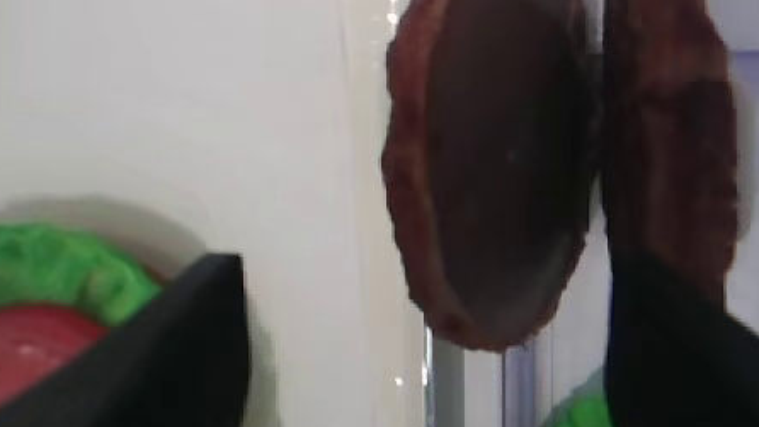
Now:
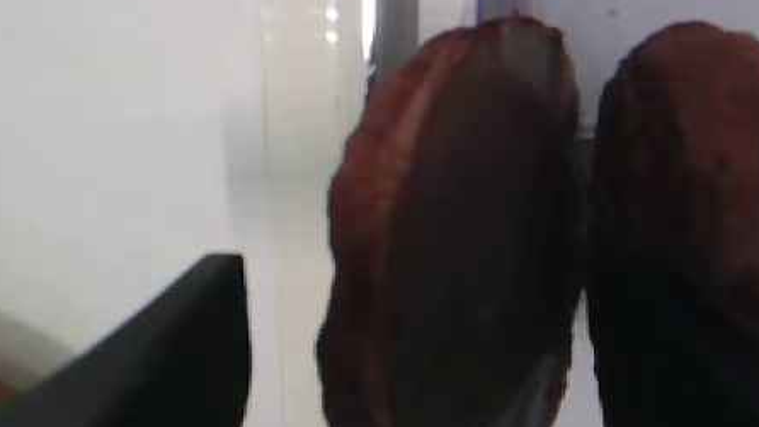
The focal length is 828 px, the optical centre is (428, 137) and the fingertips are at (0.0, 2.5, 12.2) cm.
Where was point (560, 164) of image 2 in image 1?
[571, 64]
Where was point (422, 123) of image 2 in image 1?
[450, 0]
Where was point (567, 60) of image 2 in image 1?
out of view
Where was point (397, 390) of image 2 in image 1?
[436, 184]
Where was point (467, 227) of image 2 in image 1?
[486, 84]
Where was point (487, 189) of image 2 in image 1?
[503, 61]
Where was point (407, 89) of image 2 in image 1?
out of view
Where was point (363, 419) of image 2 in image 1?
[413, 204]
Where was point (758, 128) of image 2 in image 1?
out of view
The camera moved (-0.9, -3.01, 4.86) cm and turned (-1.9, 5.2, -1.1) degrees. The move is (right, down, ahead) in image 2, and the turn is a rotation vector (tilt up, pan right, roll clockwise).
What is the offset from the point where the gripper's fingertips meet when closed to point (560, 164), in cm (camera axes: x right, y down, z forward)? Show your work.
Match in image 1: (571, 64)
Lens distortion: small
Corrected for the turn = (571, 64) rotated by (1.9, -5.2, 1.1) degrees = (497, 39)
Shift in y = 39 − 164 = -125 px
Pixels from centre = 39 − 137 = -98 px
Depth = (focal length × move down − pixels from centre × move ahead) / shift = (828 × (-3.01) − (-98) × 4.86) / (-125) = (-2492.28 − (-476.28)) / (-125) = -2016 / (-125) = 16.1 cm
Right of the camera = (x − centre x) × depth / focal length = (560 − 428) × 16.1 / 828 = 2.6 cm
Down from the camera = (y − centre y) × depth / focal length = (164 − 137) × 16.1 / 828 = 0.5 cm
From the fingertips = (right, down, depth) − fingertips = (2.6, 0.5, 16.1) − (0.0, 2.5, 12.2) = (2.6, -2.0, 3.9) cm
Between the fingers? no
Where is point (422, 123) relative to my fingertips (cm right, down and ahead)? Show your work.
Match in image 1: (450, 0)
Lens distortion: small
Corrected for the turn = (450, 0) rotated by (1.9, -5.2, 1.1) degrees = (378, -29)
Shift in y = -29 − 123 = -152 px
Pixels from centre = -29 − 137 = -166 px
Depth = (focal length × move down − pixels from centre × move ahead) / shift = (828 × (-3.01) − (-166) × 4.86) / (-152) = (-2492.28 − (-806.76)) / (-152) = -1685.52 / (-152) = 11.1 cm
Right of the camera = (x − centre x) × depth / focal length = (422 − 428) × 11.1 / 828 = -0.1 cm
Down from the camera = (y − centre y) × depth / focal length = (123 − 137) × 11.1 / 828 = -0.2 cm
From the fingertips = (right, down, depth) − fingertips = (-0.1, -0.2, 11.1) − (0.0, 2.5, 12.2) = (-0.1, -2.7, -1.1) cm
Between the fingers? no
